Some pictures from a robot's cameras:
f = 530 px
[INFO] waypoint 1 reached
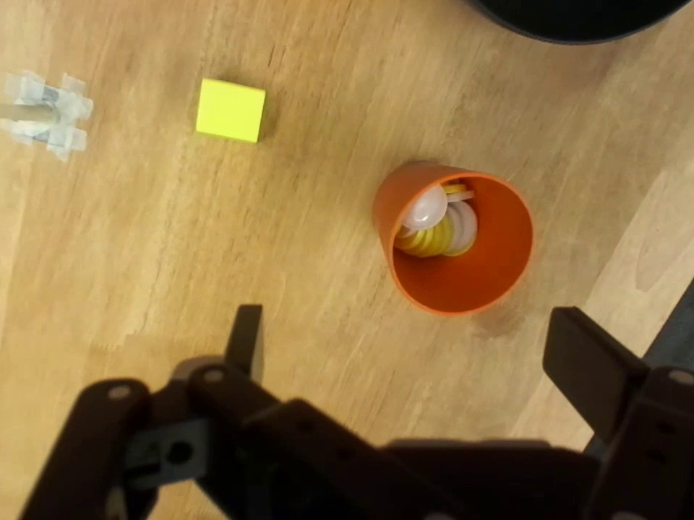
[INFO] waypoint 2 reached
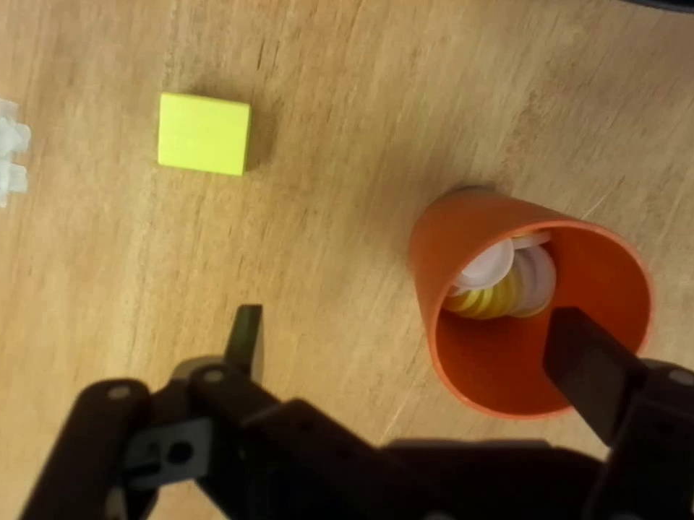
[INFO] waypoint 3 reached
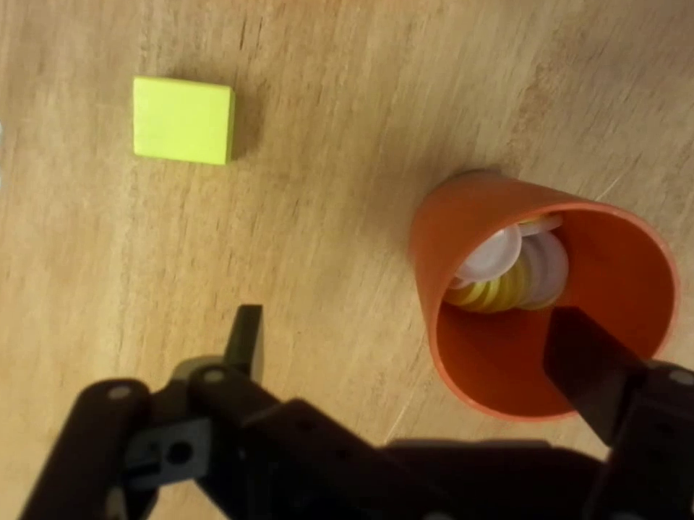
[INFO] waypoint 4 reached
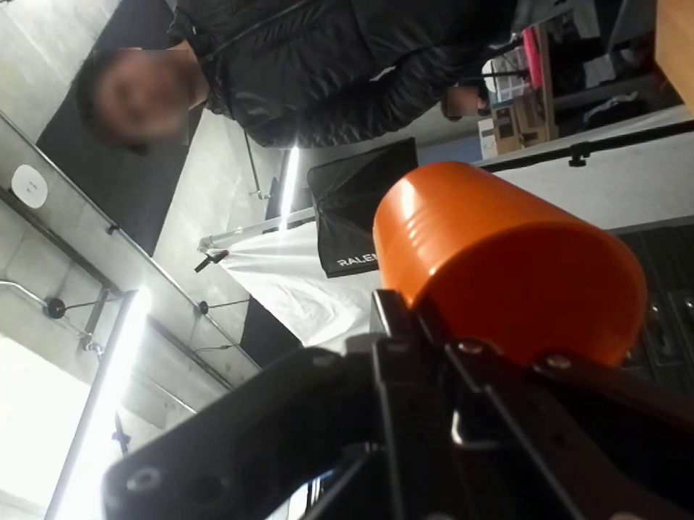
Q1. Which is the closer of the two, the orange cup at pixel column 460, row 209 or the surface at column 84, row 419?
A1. orange cup at pixel column 460, row 209

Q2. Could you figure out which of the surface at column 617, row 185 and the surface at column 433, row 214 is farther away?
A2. surface at column 617, row 185

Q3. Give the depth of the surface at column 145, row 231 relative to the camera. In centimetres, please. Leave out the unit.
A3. 349.4

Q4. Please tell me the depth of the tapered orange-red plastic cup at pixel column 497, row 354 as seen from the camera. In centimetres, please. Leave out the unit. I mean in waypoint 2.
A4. 22.8

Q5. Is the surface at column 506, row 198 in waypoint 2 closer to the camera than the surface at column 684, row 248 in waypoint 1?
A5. Yes.

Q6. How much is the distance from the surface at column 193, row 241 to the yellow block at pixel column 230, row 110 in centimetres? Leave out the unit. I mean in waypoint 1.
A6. 9.4

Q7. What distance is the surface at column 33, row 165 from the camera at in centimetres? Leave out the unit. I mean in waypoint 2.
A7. 22.8

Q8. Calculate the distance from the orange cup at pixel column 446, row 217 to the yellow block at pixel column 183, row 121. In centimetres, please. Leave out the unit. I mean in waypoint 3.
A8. 10.1

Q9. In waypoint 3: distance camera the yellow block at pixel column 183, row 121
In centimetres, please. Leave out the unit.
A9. 18.8

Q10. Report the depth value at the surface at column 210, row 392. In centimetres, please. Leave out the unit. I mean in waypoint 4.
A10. 382.8

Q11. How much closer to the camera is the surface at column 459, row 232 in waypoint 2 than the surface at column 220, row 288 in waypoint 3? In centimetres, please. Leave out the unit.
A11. 4.8

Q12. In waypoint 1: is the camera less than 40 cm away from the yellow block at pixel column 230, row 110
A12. Yes.

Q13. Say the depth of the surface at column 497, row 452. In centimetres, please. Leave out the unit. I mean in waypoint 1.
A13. 9.7

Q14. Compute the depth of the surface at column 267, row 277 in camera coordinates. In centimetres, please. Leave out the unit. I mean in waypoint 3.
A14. 24.6

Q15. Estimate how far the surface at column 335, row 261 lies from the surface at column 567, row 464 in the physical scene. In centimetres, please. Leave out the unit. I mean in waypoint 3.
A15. 16.1

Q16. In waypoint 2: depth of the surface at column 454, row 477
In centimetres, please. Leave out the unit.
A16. 8.8

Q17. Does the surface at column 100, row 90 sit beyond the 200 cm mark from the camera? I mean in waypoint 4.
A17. No.

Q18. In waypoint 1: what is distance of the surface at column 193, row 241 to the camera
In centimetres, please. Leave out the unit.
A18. 33.6

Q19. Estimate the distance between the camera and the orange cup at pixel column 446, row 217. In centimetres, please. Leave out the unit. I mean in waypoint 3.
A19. 19.5

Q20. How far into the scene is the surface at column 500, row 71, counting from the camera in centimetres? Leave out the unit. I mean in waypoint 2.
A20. 23.5

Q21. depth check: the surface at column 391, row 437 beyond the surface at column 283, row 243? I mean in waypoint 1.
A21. Yes.

